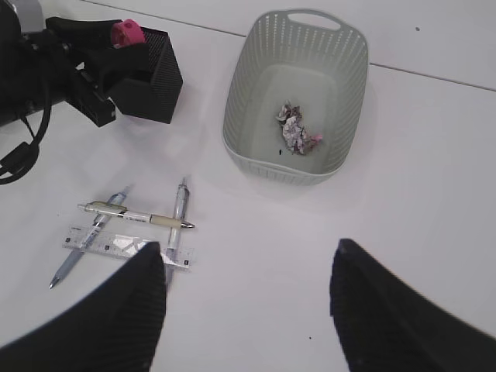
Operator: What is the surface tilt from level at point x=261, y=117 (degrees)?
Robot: 0
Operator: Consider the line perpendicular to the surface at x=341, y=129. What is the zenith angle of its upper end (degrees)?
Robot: 79
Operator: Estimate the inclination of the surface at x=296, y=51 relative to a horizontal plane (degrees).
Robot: 80
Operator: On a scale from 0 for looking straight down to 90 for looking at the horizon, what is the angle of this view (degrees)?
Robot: 16
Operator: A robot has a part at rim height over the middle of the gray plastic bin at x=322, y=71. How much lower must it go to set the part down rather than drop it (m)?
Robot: 0.09
